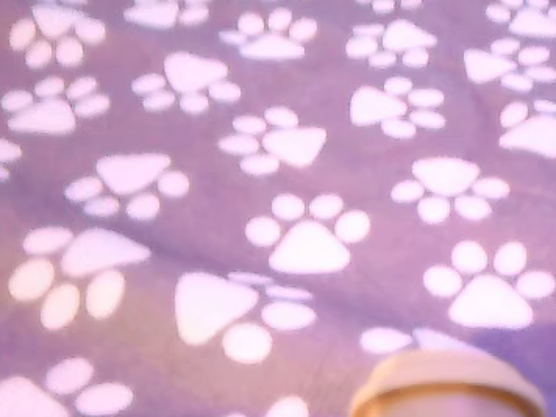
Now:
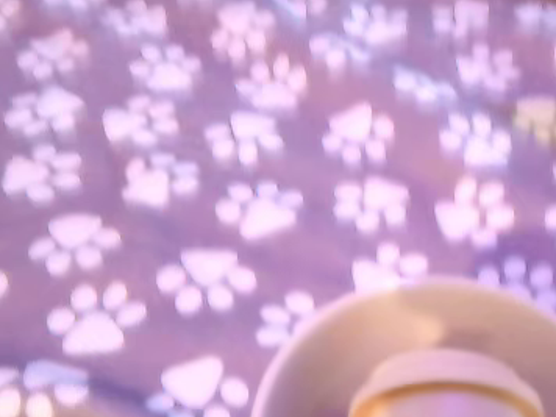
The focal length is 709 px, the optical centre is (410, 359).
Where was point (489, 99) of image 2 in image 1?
out of view
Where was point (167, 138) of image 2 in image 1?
[545, 86]
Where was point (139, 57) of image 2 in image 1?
[497, 0]
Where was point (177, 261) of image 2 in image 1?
out of view
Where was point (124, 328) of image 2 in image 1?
[529, 300]
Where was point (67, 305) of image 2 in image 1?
[449, 264]
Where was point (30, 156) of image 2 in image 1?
[381, 89]
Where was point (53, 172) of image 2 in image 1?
[411, 108]
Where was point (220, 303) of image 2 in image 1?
out of view
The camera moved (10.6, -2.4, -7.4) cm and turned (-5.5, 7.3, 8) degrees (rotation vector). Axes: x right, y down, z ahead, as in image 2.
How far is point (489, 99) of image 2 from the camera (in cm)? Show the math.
Same point in image 1: out of view, so can't triangulate
Depth by eye ≈ 33.3 cm
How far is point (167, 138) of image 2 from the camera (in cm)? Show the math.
Same point in image 1: (545, 86)
Lens distortion: small
With the camera's turn undone = (545, 86) rotated by (5.5, -7.3, -8) degrees = (412, -2)
Shift in x = 412 - 167 = 245 px
Pixels from centre = 412 - 410 = 2 px
Depth = (focal length × move right - pixels from centre × move ahead) / shift = (709 × 10.6 - 2 × (-7.4)) / 245 = (7515.4 - (-14.8)) / 245 = 7530.2 / 245 = 30.7 cm
